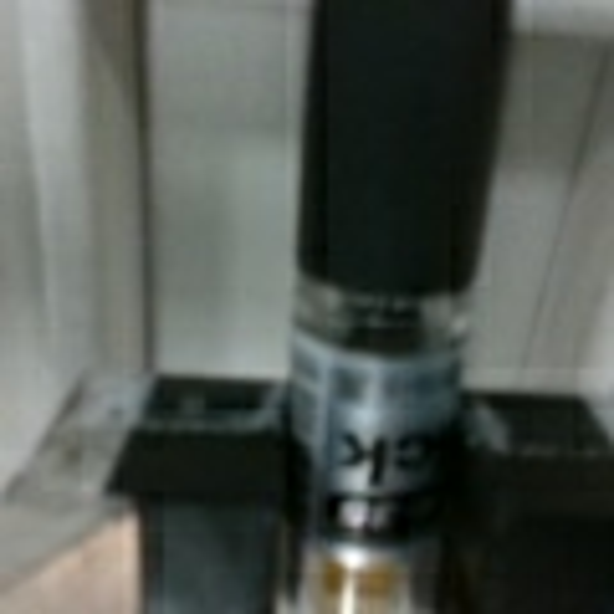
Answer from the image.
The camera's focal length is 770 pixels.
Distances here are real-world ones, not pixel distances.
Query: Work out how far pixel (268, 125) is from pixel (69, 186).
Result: 2.4 cm
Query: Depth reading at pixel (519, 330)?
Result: 10.1 cm
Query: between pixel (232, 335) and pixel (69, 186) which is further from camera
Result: pixel (232, 335)
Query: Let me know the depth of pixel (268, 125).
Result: 8.9 cm
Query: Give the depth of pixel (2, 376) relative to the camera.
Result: 10.7 cm
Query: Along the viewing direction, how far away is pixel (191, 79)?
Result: 8.7 cm
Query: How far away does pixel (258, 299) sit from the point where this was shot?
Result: 10.1 cm
